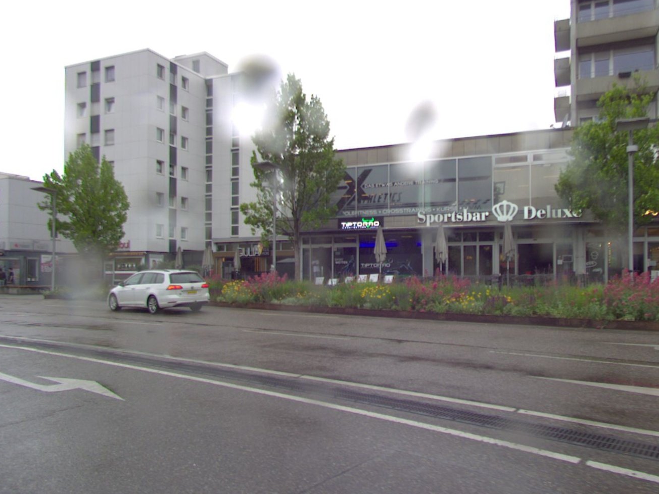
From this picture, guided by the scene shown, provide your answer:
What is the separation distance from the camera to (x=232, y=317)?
15551mm

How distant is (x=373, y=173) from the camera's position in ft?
93.2

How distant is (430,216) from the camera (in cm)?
2581

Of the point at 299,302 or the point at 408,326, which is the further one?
the point at 299,302

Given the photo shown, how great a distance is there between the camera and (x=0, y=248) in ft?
146

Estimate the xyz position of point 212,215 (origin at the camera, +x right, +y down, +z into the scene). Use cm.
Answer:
(-1137, -296, 5025)

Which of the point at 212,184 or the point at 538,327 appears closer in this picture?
the point at 538,327

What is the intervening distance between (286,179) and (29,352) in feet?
73.6

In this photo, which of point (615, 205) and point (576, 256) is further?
point (576, 256)

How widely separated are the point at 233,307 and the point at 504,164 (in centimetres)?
1526

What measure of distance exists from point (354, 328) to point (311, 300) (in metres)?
4.79

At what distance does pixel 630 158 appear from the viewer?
18.4m

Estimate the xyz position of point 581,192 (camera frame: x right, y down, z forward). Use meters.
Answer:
(10.00, -2.13, 19.33)

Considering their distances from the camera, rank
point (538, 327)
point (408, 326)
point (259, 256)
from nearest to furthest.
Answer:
point (538, 327), point (408, 326), point (259, 256)

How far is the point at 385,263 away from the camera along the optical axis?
28.0m

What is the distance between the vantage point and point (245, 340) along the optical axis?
1027 cm

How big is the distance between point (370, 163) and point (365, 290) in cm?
1434

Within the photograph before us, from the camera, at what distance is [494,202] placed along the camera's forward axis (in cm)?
2531

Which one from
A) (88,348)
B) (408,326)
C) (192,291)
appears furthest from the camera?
(192,291)

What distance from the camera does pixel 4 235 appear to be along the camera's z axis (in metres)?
44.5

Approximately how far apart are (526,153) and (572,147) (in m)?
3.80

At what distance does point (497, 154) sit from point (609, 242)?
6883 millimetres

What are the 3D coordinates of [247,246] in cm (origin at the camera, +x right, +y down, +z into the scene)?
(-697, -6, 4396)
